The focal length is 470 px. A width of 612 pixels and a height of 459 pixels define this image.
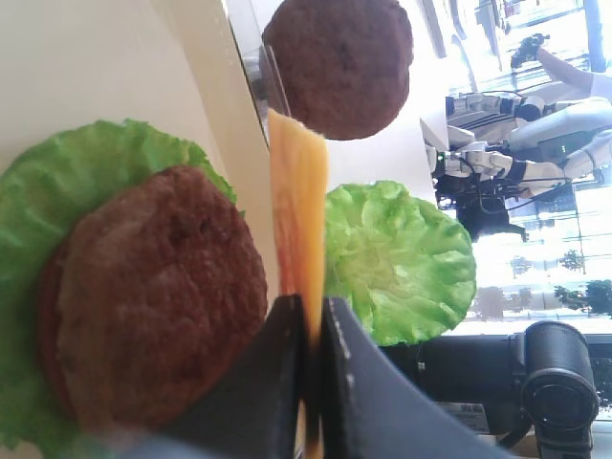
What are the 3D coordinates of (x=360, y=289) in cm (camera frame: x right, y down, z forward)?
(3.5, 5.3, 30.9)

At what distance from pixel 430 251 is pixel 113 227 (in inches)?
8.07

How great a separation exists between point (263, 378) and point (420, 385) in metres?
0.44

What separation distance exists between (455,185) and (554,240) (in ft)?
10.69

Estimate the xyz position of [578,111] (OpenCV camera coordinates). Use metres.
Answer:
(0.744, -0.269, 1.300)

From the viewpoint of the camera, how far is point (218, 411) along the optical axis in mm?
69

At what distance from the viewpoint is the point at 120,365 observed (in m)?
0.12

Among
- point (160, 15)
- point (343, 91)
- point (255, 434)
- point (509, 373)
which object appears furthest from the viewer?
point (509, 373)

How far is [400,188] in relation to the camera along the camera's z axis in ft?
0.91

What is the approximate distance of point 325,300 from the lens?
0.372ft

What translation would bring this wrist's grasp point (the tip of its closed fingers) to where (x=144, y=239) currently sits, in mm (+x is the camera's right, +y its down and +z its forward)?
(-47, -19, 13)

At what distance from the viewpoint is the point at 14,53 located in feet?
0.51

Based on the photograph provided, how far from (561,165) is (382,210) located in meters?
1.11

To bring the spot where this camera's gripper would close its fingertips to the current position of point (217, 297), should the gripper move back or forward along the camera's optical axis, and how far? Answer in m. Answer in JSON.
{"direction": "forward", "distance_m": 0.044}

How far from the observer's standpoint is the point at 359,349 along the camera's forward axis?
90mm

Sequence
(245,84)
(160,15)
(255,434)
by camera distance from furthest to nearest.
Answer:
(245,84) > (160,15) > (255,434)

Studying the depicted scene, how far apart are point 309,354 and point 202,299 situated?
0.07m

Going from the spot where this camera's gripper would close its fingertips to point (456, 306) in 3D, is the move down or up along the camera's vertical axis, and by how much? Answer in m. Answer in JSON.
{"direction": "down", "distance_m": 0.033}

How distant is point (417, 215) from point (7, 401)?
219mm

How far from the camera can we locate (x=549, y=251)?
4125mm

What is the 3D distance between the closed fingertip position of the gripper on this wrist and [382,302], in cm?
19.8

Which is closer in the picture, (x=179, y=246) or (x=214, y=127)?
(x=179, y=246)

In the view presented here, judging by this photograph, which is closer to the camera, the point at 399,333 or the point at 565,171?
the point at 399,333

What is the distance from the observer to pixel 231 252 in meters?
0.17

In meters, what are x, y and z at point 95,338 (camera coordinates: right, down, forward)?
(-0.053, 0.032, 0.118)

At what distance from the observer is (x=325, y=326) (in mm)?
101

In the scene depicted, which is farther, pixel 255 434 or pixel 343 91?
pixel 343 91
